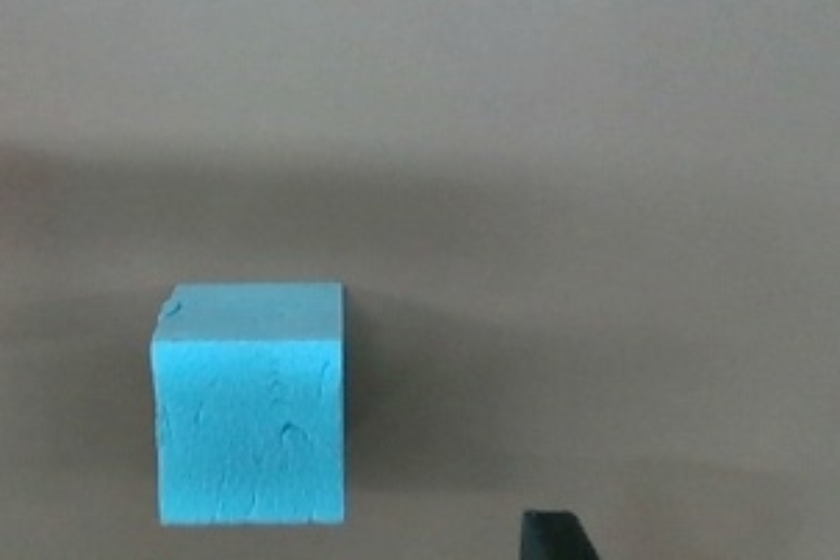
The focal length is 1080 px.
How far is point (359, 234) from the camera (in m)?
0.379
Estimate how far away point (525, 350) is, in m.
0.383
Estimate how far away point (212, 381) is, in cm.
32.3
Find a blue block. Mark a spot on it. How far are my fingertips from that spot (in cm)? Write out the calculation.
Where the fingertips would meet: pixel (207, 534), depth ≈ 16.4 cm
Blue block: pixel (253, 403), depth ≈ 32.5 cm
Forward = object depth − fingertip depth = 32.5 − 16.4 = 16.1 cm
Right of the fingertips ≈ 0.4 cm
Down from the fingertips ≈ 2.1 cm
Distance = √(forward² + right² + down²) = √(16.1² + 0.4² + 2.1²) = 16.2 cm
